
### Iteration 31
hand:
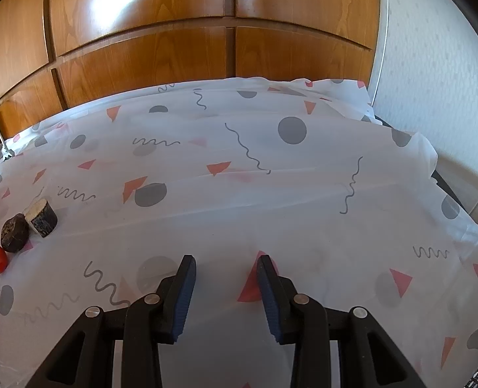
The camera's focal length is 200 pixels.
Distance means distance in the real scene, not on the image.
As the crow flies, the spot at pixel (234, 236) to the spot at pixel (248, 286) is 1.5 inches.
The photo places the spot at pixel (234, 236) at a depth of 5.5 inches.
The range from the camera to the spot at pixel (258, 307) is 4.1 inches.
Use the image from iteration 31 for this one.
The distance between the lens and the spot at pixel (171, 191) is 6.7 inches.
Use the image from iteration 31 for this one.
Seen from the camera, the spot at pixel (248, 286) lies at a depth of 4.5 inches.

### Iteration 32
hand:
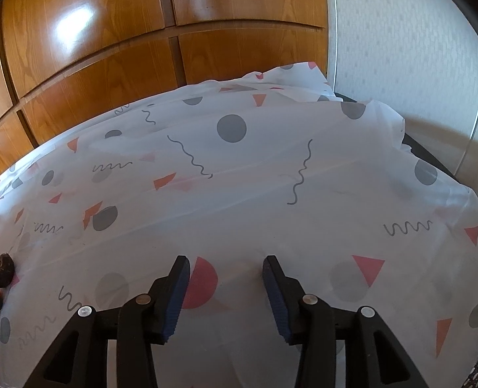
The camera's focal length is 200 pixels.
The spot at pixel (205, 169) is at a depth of 7.9 inches.
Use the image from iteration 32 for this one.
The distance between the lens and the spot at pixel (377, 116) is 6.8 inches.
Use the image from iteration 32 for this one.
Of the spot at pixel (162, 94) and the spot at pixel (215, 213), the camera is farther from the spot at pixel (162, 94).
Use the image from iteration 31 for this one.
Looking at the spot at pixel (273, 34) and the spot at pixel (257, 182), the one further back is the spot at pixel (273, 34).
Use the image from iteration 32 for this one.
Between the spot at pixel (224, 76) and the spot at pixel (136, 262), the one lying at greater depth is the spot at pixel (224, 76).
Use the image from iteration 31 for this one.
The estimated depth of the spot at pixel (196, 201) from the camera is 6.4 inches.
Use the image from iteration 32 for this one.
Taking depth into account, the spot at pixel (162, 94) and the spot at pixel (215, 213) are 12.9 inches apart.
